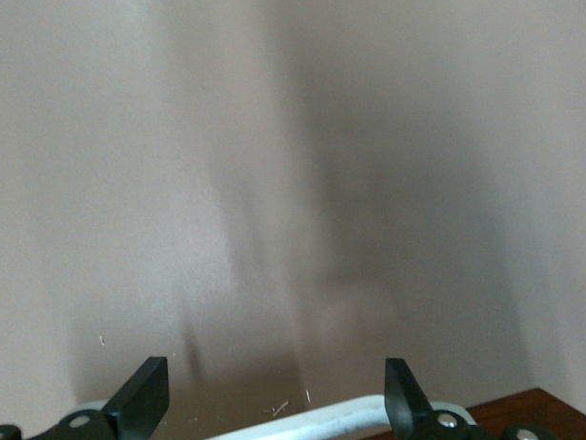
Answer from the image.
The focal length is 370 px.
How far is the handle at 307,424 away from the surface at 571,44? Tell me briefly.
I get 36 cm.

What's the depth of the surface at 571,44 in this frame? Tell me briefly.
It's about 30 cm away.

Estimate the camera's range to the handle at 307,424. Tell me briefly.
Approximately 16 cm.

